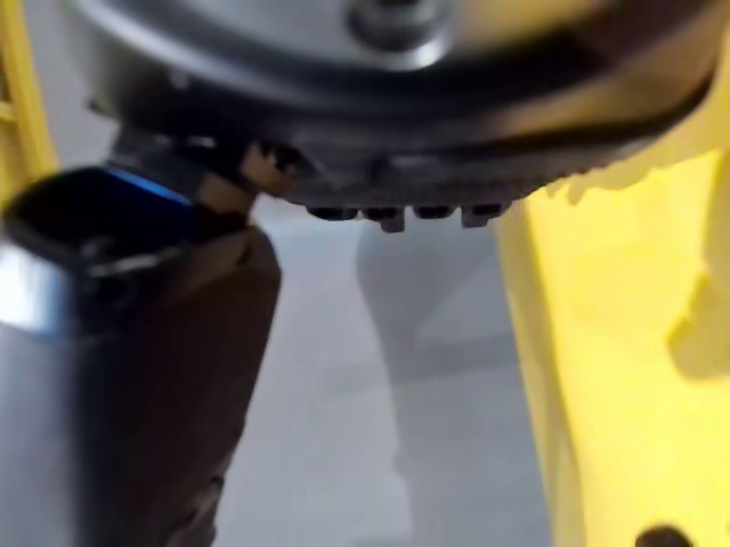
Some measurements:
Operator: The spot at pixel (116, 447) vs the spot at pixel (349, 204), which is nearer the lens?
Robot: The spot at pixel (116, 447).
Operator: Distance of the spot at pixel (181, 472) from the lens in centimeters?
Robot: Approximately 6.4 centimetres.
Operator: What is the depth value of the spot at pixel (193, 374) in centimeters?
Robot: Roughly 5.8 centimetres from the viewpoint.
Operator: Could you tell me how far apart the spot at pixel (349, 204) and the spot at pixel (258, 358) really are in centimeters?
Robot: Best guess: 4.2 centimetres.
